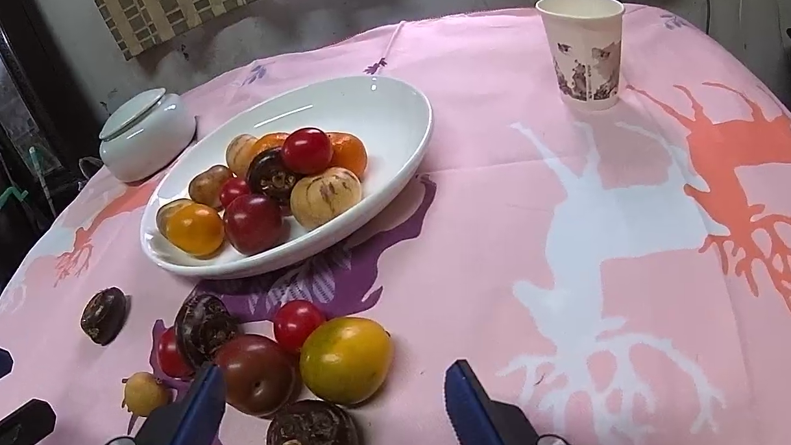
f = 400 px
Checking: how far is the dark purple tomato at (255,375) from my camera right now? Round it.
approximately 17 centimetres
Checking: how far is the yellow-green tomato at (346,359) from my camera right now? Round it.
approximately 16 centimetres
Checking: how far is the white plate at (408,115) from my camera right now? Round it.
approximately 30 centimetres
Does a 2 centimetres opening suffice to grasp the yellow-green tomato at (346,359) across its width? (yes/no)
no
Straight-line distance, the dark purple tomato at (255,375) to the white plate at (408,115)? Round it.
approximately 23 centimetres
